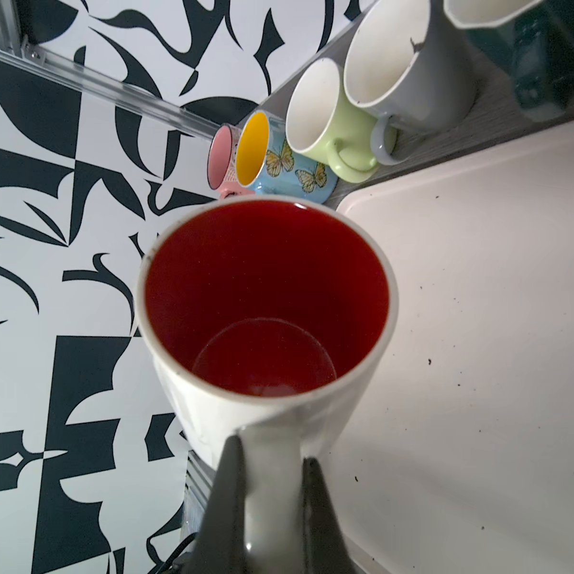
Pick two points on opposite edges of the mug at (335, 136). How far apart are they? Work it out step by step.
Physical size ≈ 12.7 cm
Edges: (298, 81), (365, 180)
Size in pixels = √((365 - 298)² + (180 - 81)²) = 120 px
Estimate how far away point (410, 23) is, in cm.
25.3
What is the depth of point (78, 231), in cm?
64.7
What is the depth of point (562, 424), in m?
0.221
